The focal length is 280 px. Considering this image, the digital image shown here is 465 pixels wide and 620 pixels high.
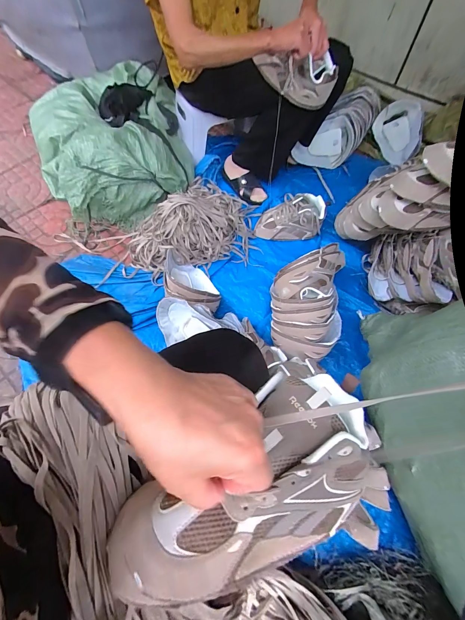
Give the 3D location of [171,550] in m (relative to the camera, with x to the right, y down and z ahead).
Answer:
(-0.046, 0.180, 0.211)

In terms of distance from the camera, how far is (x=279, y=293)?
2.472 feet

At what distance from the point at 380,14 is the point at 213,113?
0.77 metres

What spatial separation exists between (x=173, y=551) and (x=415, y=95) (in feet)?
5.22

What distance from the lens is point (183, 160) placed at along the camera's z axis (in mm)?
1054

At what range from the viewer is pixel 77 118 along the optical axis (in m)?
0.91

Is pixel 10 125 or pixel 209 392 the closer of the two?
pixel 209 392

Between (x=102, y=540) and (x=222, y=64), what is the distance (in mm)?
923

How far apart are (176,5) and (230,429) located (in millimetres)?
945

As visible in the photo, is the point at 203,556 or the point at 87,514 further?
the point at 87,514

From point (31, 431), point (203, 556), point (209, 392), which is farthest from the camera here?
point (31, 431)

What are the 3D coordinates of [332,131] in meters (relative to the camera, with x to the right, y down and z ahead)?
(0.391, -0.699, 1.098)

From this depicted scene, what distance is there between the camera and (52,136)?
907mm

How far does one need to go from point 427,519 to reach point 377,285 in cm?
56.4

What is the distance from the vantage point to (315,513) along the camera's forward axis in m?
0.25

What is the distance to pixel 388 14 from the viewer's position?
1.05 metres

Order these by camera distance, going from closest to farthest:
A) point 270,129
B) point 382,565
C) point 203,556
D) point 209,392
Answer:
point 209,392 → point 203,556 → point 382,565 → point 270,129

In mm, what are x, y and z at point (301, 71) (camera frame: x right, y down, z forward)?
(175, -606, 713)

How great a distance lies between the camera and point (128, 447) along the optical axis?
0.30m

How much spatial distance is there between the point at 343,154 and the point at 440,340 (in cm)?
94.1

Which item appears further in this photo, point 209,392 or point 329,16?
point 329,16

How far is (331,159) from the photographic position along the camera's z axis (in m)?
1.15

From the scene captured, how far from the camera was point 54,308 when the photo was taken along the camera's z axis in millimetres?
174
